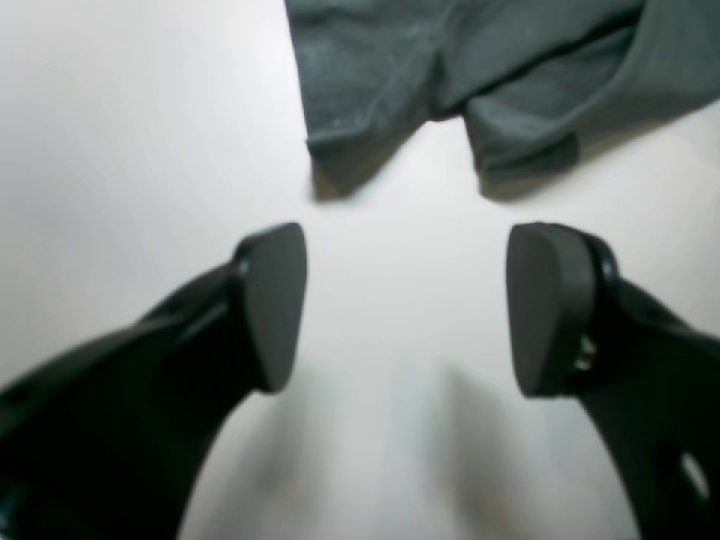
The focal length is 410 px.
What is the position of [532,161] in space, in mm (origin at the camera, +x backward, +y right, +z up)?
(-167, 74, 46)

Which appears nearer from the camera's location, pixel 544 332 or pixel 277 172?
pixel 544 332

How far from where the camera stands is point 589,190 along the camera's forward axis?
182mm

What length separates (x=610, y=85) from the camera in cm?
14.5

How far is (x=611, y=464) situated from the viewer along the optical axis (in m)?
0.170

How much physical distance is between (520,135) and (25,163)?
7.97 inches

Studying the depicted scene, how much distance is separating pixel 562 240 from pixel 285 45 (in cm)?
16.2

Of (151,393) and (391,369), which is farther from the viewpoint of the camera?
(391,369)

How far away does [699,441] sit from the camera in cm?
5.4

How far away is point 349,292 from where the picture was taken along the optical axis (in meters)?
0.178

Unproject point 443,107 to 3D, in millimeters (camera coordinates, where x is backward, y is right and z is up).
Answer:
(-174, 37, 70)

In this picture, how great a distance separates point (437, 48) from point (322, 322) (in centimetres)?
12.0

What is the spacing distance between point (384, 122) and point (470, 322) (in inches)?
3.60

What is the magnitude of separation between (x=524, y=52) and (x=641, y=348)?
0.487 ft

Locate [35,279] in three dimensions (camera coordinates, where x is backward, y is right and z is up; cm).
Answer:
(-17.9, -12.8, -0.4)

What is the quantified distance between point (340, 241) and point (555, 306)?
116mm

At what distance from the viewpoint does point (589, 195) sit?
18.1cm

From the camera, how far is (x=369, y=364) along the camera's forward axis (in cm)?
17.5

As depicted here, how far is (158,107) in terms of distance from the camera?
0.185 m

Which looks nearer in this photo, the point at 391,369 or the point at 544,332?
the point at 544,332

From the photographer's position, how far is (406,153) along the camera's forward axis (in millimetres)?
182
